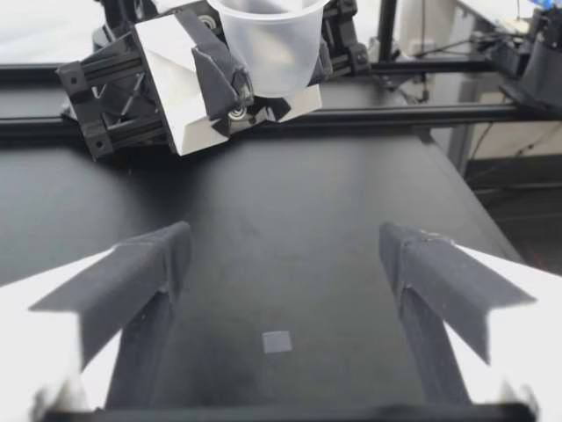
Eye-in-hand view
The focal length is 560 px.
Prompt: What's the camera's distance to the spot at pixel (228, 236)? Round it.
Response: 47 centimeters

Prompt: Find which of the spot at pixel (371, 26) and the spot at pixel (535, 75) lies farther from the camera.
Response: the spot at pixel (371, 26)

Prompt: What's the camera depth reading for the spot at pixel (100, 40)? Round it.
Response: 58 centimeters

Prompt: If I drew a straight line from the spot at pixel (407, 111) to the spot at pixel (385, 352), how long would it be? Round it.
Response: 34 centimeters

